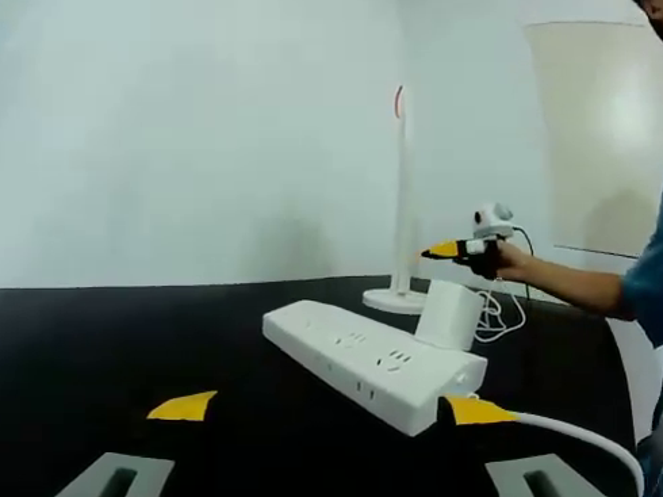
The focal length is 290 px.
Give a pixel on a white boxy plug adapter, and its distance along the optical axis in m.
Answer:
(445, 314), 0.215 m

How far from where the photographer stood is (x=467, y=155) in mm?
798

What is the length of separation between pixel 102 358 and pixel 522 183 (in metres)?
0.933

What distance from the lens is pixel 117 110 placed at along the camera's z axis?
403 mm

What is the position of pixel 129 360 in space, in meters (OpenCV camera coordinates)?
(-0.175, 0.095, 0.187)

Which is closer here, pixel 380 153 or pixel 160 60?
pixel 160 60

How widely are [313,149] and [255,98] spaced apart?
20.7cm

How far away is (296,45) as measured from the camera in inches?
25.86

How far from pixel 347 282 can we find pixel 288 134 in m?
0.405

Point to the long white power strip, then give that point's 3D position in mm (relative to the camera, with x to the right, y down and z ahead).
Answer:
[375,360], at (32, 80, 192)

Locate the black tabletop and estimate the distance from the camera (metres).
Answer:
(94, 339), 0.205 metres

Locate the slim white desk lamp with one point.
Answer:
(401, 203)

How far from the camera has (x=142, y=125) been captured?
447 millimetres

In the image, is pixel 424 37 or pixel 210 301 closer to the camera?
pixel 210 301

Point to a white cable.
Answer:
(567, 431)

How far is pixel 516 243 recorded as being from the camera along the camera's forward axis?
27.15 inches

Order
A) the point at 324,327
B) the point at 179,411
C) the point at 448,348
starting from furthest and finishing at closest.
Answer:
the point at 324,327 → the point at 448,348 → the point at 179,411

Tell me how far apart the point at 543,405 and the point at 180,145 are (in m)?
0.683

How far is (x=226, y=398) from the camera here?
16.7 centimetres

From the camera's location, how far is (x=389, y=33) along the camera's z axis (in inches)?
35.43

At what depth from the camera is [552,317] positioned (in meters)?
0.429

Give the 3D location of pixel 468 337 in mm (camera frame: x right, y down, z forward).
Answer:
(121, 77, 222)
